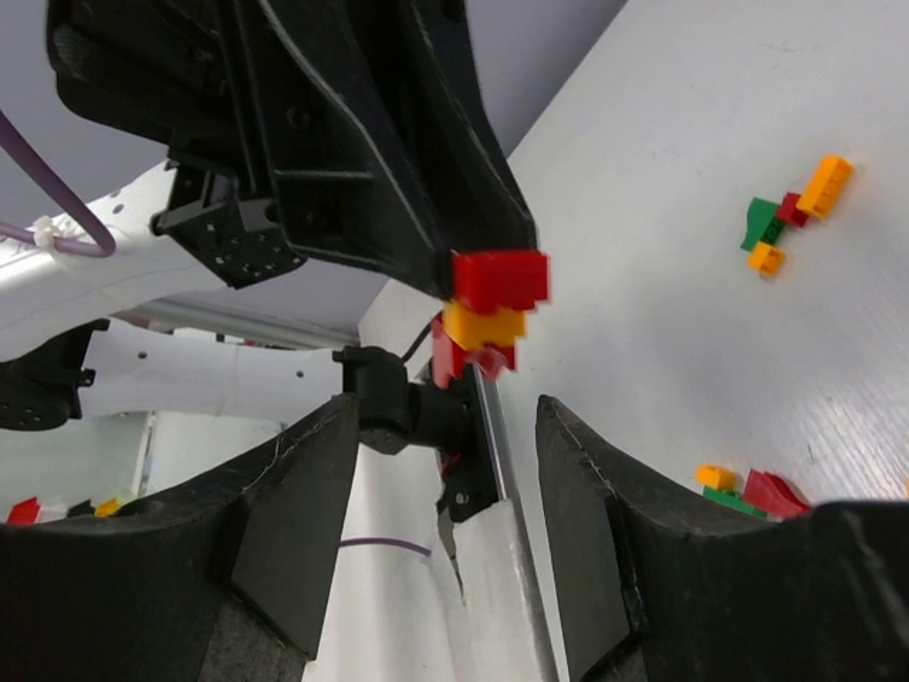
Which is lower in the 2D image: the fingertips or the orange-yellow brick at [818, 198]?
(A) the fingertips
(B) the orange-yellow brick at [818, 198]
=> A
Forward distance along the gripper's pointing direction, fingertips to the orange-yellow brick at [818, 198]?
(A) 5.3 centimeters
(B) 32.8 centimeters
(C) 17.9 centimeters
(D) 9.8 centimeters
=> C
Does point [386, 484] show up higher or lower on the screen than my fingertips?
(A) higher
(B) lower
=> B
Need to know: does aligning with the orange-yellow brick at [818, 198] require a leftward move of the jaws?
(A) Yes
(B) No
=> B
